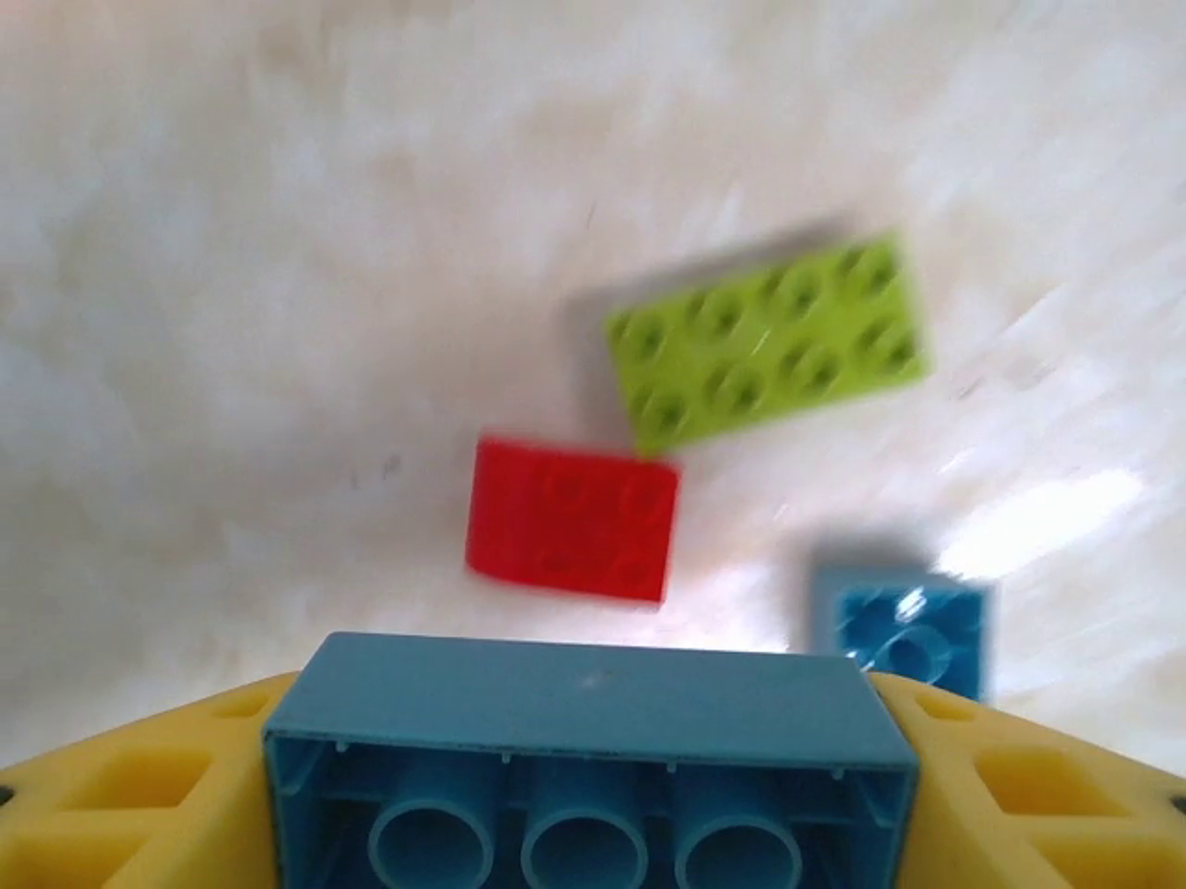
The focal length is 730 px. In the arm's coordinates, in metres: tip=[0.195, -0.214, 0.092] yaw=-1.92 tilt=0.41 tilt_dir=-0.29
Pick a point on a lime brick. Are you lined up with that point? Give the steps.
Lime brick: pixel (744, 350)
Where the gripper would land: (586, 716)
Offset right in the image ≈ 0.031 m
Offset up in the image ≈ 0.053 m
Image right, in the arm's axes = (cos(yaw), sin(yaw)) = (cos(-1.92), sin(-1.92)) = (-0.342, -0.940)
Image up, in the arm's axes = (-sin(yaw), cos(yaw)) = (0.940, -0.342)
Move = offset right × image right + offset up × image up = 0.031 × (-0.342, -0.940) + 0.053 × (0.940, -0.342) = (0.039, -0.047) m
Goal = tip + move = (0.195, -0.214) + (0.039, -0.047) = (0.234, -0.261) m
Length of the move = √(0.039² + (-0.047)²) = 0.061 m
Lined up (within 0.02 m)? 0.061 ≥ 0.02, so no
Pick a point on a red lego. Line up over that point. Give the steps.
Red lego: pixel (562, 519)
Where the gripper would land: (586, 716)
Offset right in the image ≈ -0.007 m
Offset up in the image ≈ 0.017 m
Image right, in the arm's axes = (cos(yaw), sin(yaw)) = (cos(-1.92), sin(-1.92)) = (-0.342, -0.940)
Image up, in the arm's axes = (-sin(yaw), cos(yaw)) = (0.940, -0.342)
Move = offset right × image right + offset up × image up = -0.007 × (-0.342, -0.940) + 0.017 × (0.940, -0.342) = (0.018, 0.001) m
Goal = tip + move = (0.195, -0.214) + (0.018, 0.001) = (0.213, -0.213) m
Length of the move = √(0.018² + 0.001²) = 0.018 m
Lined up before moving (within 0.02 m)? 0.018 < 0.02, so yes
